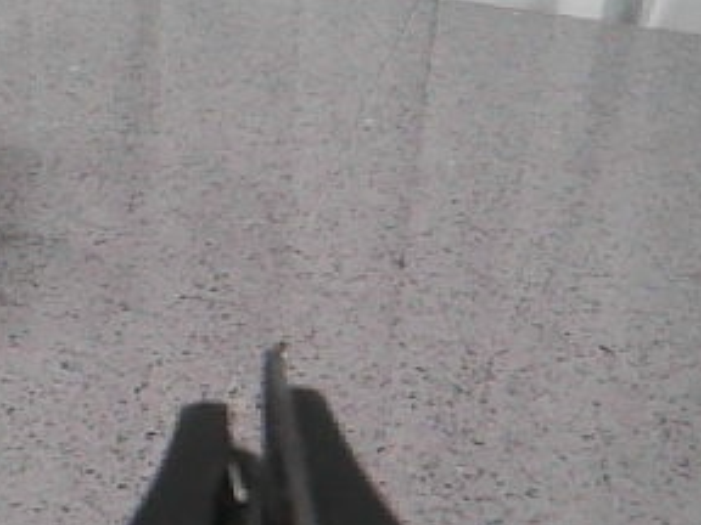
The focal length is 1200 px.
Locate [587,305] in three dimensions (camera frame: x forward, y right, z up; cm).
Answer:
(47.6, 9.0, -1.6)

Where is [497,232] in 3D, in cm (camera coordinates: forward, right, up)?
(51.6, 6.2, 1.3)

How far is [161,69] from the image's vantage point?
62.8 cm

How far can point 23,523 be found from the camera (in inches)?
13.68

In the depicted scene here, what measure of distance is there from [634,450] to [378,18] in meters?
0.383

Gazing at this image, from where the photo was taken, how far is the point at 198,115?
58.4 cm

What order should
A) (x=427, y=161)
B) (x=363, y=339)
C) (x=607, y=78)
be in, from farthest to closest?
1. (x=607, y=78)
2. (x=427, y=161)
3. (x=363, y=339)

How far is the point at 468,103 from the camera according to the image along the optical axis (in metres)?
0.628

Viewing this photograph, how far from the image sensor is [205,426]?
107mm

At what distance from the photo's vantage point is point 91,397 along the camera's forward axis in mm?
397

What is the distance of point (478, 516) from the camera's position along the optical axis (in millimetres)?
372

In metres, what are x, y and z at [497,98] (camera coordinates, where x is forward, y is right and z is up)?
(0.634, 0.077, 0.086)

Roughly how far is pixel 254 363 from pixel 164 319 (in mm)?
40

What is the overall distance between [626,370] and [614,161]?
169 mm

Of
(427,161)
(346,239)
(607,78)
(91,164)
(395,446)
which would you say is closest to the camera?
(395,446)

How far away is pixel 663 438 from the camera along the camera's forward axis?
0.413 meters

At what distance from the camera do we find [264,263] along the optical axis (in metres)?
0.476

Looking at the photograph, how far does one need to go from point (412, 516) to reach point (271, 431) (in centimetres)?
26.7

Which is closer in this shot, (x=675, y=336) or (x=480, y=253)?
(x=675, y=336)

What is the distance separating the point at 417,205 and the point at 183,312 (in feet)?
0.437

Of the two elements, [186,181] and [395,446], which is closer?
[395,446]

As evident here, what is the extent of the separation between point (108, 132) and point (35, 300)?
0.142m

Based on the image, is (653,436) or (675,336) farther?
(675,336)
